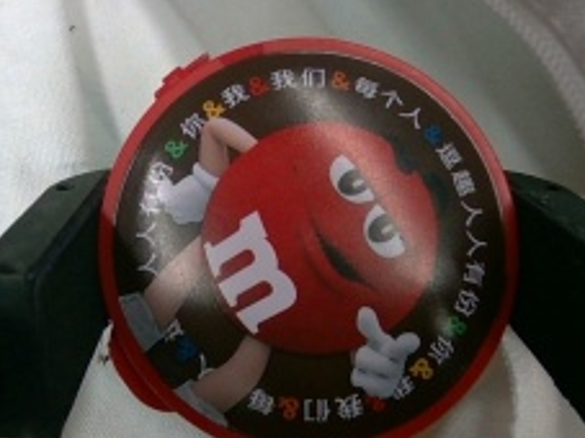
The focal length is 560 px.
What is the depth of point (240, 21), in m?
0.17
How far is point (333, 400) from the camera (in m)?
0.08
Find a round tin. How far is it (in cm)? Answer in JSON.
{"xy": [310, 240], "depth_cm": 8.2}
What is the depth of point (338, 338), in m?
0.08
